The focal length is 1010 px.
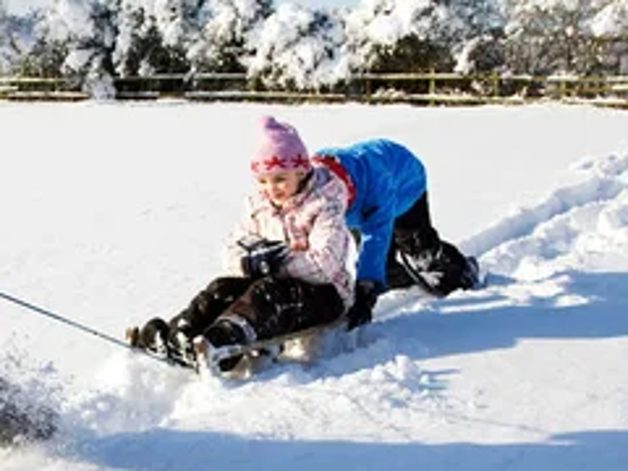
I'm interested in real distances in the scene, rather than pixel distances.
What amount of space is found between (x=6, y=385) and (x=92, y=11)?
23844 millimetres

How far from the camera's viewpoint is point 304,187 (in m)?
3.74

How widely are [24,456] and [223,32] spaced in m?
22.9

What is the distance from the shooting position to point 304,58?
927 inches

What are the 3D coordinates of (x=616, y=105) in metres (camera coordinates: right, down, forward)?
(5.67, -2.42, 21.27)

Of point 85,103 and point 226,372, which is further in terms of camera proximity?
point 85,103

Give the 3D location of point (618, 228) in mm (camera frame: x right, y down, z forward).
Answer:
(1686, -18, 6190)

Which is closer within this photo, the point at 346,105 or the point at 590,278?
the point at 590,278

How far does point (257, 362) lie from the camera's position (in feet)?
11.3

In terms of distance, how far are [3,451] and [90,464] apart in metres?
0.26

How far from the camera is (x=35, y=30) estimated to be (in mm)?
25302

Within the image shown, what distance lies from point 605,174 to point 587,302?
15.5ft

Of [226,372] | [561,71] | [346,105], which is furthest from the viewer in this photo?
[561,71]

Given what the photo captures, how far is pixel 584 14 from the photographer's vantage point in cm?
2389

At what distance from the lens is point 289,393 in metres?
3.15

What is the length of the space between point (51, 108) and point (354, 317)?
18.1m

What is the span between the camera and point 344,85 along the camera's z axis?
23.8 m

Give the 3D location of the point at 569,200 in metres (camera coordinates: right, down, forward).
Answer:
(1.72, -0.22, 7.53)

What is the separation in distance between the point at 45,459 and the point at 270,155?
144 centimetres

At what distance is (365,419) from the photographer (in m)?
2.96

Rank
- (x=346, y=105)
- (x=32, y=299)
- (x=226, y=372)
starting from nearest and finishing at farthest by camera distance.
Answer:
(x=226, y=372) → (x=32, y=299) → (x=346, y=105)

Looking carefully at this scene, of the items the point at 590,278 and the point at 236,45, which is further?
the point at 236,45

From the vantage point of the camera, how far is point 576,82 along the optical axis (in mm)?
22811
